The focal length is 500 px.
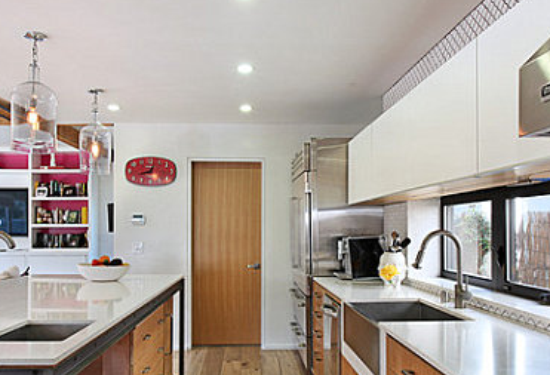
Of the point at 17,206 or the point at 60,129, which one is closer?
the point at 60,129

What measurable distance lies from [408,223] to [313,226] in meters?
0.91

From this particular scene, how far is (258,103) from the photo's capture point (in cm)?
479

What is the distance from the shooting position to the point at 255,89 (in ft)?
14.3

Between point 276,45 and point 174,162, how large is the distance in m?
2.62

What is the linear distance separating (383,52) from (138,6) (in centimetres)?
162

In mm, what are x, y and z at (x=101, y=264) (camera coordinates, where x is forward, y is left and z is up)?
(3625, 1270, -568)

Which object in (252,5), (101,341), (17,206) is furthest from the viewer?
(17,206)

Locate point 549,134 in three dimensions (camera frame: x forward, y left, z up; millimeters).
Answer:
(1132, -622, 119)

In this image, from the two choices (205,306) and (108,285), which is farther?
(205,306)

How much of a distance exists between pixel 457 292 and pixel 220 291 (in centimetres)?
353

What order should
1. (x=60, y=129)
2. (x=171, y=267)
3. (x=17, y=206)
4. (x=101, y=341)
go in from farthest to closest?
(x=17, y=206), (x=60, y=129), (x=171, y=267), (x=101, y=341)

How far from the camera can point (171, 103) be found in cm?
480

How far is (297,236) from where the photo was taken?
490cm

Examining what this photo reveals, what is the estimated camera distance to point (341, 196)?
4.39 meters

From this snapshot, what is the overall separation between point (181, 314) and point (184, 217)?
1619 millimetres

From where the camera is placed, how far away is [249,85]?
4.22 meters

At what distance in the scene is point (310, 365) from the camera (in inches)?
164

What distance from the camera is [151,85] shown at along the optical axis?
4.25 meters

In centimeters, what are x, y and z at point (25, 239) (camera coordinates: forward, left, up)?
(784, 392, -83)

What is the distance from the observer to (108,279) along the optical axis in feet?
11.9

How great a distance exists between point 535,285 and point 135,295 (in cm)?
224

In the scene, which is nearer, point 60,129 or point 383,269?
point 383,269
